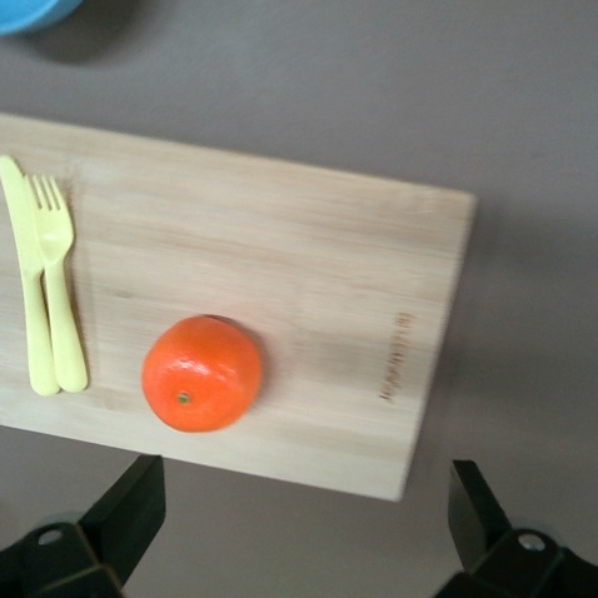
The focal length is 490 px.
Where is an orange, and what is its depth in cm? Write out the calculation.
Pixel: (202, 369)
Edge pixels: (159, 417), (243, 333)
Span in pixels = √((243 - 159)² + (417 - 333)²) = 119 px
Actual span ≈ 7.6 cm
Depth = focal length × actual span / span in pixels = 490 × 7.6 / 119 = 31.3 cm
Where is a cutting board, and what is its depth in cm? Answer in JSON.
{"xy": [332, 265], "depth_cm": 32.5}
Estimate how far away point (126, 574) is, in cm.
12.7
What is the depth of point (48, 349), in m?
0.353
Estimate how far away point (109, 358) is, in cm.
36.0
